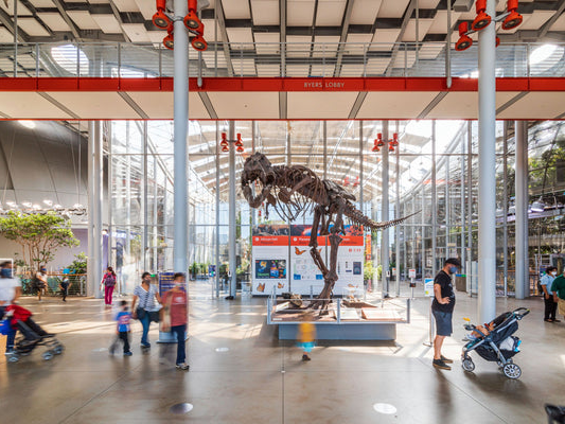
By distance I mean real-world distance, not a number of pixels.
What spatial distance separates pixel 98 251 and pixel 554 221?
68.1 ft

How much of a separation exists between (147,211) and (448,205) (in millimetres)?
14556

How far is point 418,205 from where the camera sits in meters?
18.1

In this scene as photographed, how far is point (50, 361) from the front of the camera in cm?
635

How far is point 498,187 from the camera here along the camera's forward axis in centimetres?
1795

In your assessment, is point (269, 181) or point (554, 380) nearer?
point (554, 380)

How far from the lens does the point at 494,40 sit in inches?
285

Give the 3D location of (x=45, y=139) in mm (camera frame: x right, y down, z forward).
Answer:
(-17723, -5425, 27004)

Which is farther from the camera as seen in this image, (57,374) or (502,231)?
(502,231)

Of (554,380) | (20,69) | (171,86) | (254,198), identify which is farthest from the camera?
(20,69)

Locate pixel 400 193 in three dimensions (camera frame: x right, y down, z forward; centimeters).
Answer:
(569, -90, 1751)

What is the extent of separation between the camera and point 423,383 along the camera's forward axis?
5281mm

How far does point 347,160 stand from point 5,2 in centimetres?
1414

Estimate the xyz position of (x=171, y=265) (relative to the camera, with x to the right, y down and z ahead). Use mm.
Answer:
(-5446, 2616, 17711)

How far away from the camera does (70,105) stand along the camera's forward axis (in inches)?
407

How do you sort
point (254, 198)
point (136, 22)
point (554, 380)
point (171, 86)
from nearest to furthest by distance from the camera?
point (554, 380) < point (254, 198) < point (171, 86) < point (136, 22)

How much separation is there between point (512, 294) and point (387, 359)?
1291 cm

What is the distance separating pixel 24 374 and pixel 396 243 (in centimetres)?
1529

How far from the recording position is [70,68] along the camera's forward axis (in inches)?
541

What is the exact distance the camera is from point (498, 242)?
17.6 m

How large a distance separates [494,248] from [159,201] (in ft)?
47.2

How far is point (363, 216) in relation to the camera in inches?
385

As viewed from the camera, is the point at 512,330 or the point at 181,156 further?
the point at 181,156
